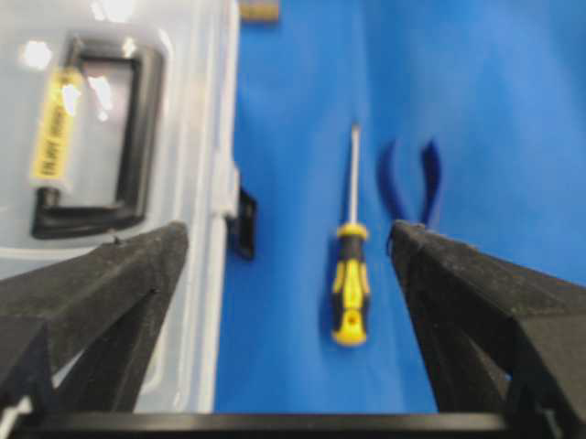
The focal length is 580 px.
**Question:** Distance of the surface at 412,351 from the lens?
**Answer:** approximately 440mm

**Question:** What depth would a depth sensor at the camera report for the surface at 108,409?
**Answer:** approximately 122mm

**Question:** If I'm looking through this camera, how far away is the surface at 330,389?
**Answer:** approximately 427mm

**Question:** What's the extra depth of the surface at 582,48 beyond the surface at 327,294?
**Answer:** approximately 99mm

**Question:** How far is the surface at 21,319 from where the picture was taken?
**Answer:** approximately 93mm

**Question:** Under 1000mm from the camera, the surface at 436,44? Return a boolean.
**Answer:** true

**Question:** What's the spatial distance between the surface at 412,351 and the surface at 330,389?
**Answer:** approximately 69mm

